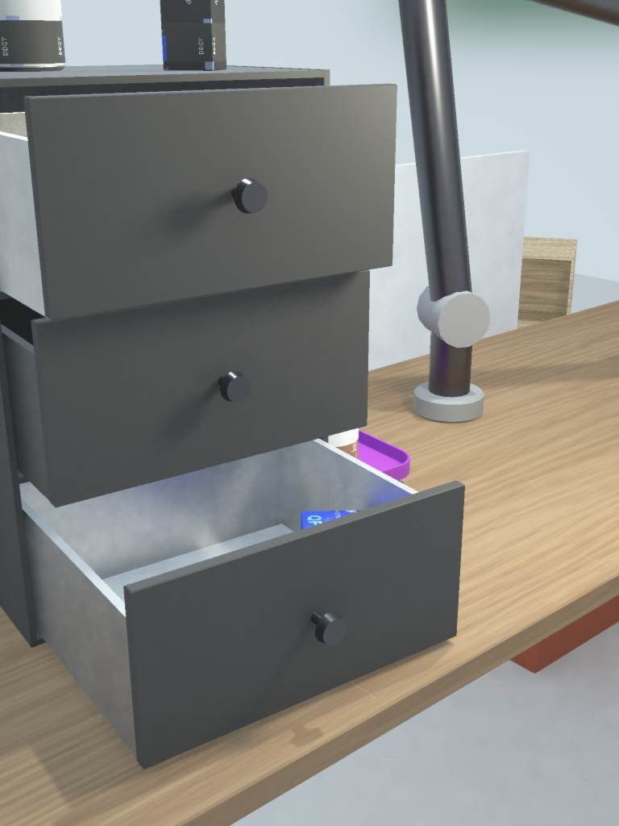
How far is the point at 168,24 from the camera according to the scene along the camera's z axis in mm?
943

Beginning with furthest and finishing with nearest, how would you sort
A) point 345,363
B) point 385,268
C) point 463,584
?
point 385,268 → point 463,584 → point 345,363

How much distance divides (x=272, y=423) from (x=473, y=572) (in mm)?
304

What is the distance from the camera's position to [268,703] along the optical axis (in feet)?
2.757

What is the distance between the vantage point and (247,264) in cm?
83.5

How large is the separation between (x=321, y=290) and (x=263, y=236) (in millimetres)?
110

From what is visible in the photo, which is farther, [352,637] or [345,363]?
[345,363]

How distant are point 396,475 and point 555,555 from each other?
0.257 meters

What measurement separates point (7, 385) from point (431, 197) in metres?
0.741

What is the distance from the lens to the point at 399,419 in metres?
1.520

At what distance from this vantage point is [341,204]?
34.28 inches

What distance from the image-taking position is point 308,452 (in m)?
1.094

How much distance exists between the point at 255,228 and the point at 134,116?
0.139m

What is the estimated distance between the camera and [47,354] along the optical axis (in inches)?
31.19

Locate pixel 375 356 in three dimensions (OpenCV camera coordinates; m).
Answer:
(0.143, -0.124, 2.187)

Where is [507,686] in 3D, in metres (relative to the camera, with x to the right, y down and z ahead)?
(0.442, 0.609, 2.241)

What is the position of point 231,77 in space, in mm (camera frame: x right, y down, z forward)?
(-70, -301, 902)

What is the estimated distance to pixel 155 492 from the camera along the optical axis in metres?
1.062

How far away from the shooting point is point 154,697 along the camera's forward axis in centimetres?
76.9

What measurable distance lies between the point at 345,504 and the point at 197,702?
317 millimetres

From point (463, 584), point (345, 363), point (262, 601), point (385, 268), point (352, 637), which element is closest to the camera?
point (262, 601)

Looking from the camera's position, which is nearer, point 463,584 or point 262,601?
point 262,601
